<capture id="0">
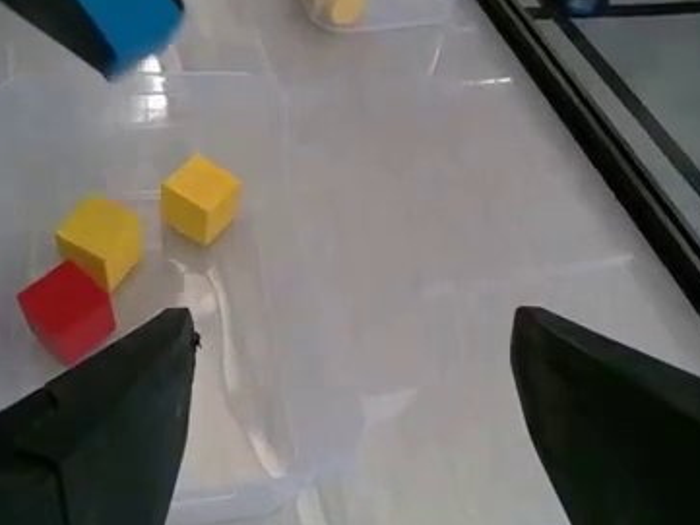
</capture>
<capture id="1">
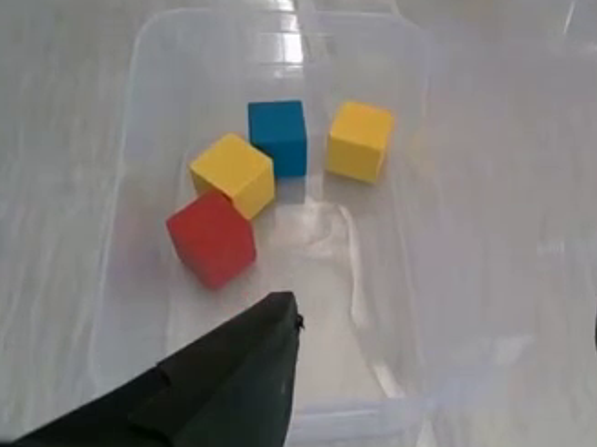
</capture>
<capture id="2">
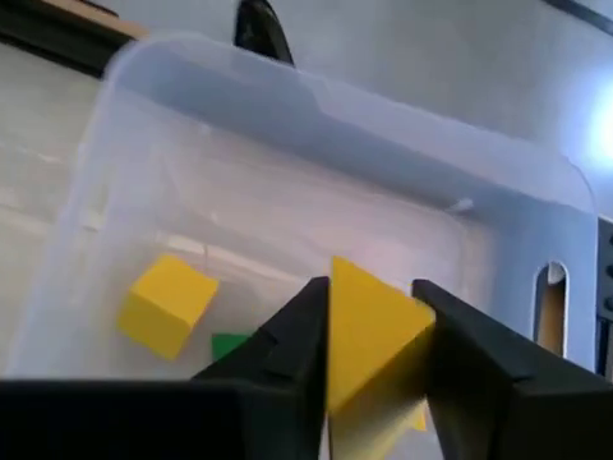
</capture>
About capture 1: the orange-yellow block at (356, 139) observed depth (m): 0.316
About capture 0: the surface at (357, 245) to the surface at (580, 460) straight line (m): 0.278
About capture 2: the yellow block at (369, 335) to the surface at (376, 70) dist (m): 0.238
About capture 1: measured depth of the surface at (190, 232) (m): 0.283
